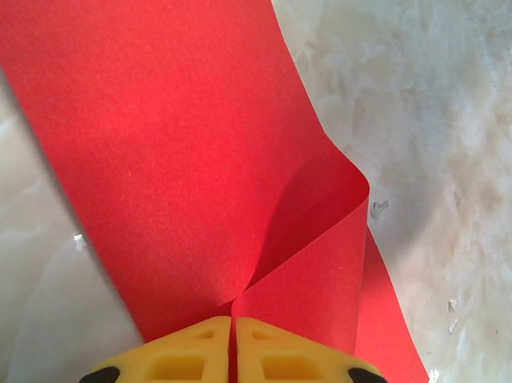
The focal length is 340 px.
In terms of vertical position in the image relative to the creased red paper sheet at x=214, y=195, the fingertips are further down.
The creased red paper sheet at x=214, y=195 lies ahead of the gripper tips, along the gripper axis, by 24 mm.
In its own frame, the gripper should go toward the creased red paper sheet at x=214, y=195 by 6 mm left and 31 mm up.
